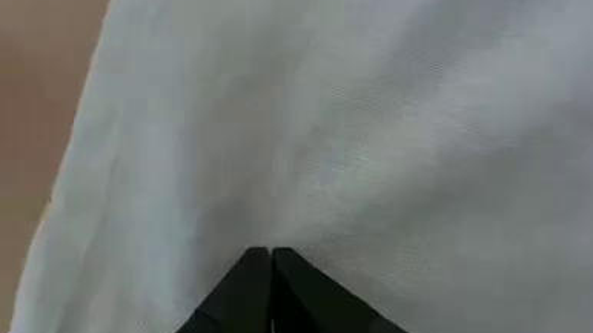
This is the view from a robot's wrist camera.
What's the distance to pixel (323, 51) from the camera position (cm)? 10.1
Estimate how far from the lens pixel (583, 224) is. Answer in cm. 9.9
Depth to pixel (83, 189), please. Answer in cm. 10.0
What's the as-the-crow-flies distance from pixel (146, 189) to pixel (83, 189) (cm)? 1.3
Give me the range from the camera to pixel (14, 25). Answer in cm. 9.7
